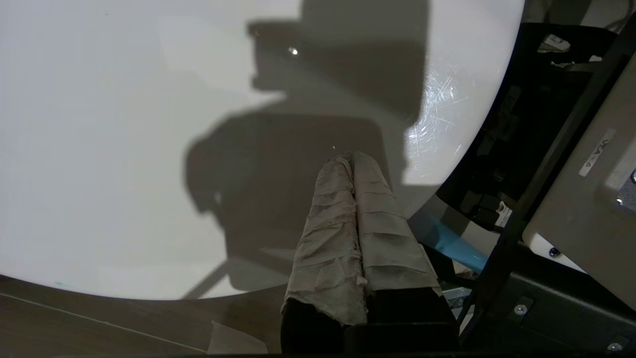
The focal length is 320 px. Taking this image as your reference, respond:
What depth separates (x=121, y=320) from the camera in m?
0.550

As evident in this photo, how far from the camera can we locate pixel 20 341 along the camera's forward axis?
47.3 centimetres

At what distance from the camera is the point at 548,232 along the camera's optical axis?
0.942 ft

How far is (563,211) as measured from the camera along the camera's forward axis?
0.897ft

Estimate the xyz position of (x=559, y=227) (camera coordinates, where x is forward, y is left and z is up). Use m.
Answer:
(0.277, -0.211, -0.038)

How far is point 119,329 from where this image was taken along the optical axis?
1.754 ft

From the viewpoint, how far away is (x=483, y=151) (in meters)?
0.494

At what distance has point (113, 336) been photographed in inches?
20.47

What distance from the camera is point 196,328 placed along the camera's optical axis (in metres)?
0.603

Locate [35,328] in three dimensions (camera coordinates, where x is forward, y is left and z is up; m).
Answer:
(0.484, 0.430, -0.219)

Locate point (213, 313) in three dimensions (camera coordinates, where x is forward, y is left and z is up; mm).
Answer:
(656, 215, -265)

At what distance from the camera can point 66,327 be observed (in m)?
0.502
